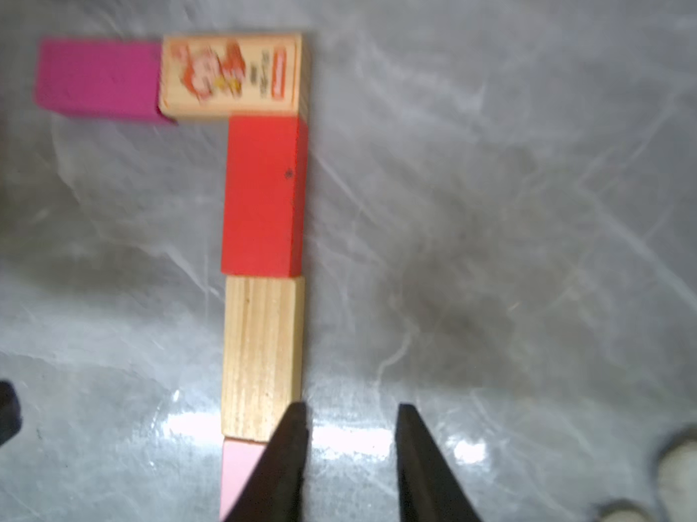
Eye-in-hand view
Horizontally, the wood block at (263, 302) is offset from the gripper to the left.
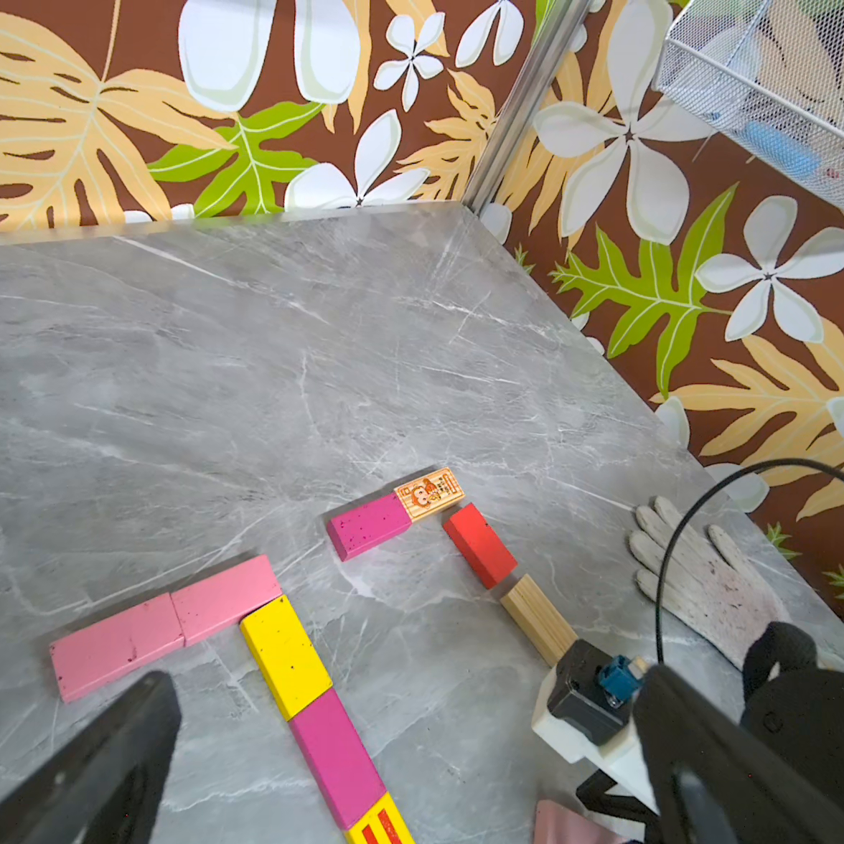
Horizontally, the magenta block at (329, 740) is offset from the gripper to the left.
